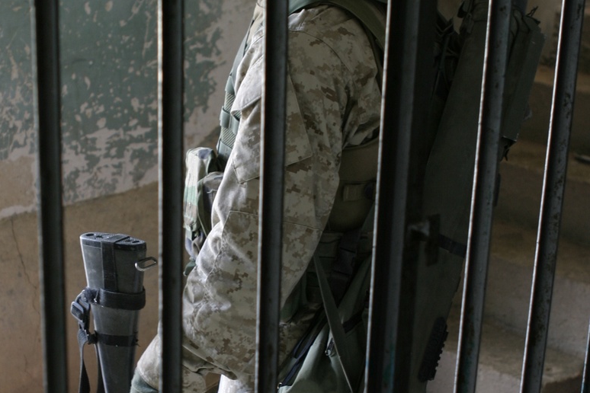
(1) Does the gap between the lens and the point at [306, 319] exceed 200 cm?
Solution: Yes
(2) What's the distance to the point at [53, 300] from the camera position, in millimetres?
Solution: In this image, the depth of the point at [53, 300] is roughly 1707 mm.
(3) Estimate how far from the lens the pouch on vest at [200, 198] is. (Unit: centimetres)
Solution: The estimated depth of the pouch on vest at [200, 198] from the camera is 271.6 cm.
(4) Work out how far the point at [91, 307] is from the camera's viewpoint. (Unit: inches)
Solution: The point at [91, 307] has a depth from the camera of 103.6 in.
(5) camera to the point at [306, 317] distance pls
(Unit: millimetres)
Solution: The camera is separated from the point at [306, 317] by 2672 mm.
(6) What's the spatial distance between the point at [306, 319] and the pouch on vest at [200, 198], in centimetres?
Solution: The distance from the point at [306, 319] to the pouch on vest at [200, 198] is 28.4 cm.
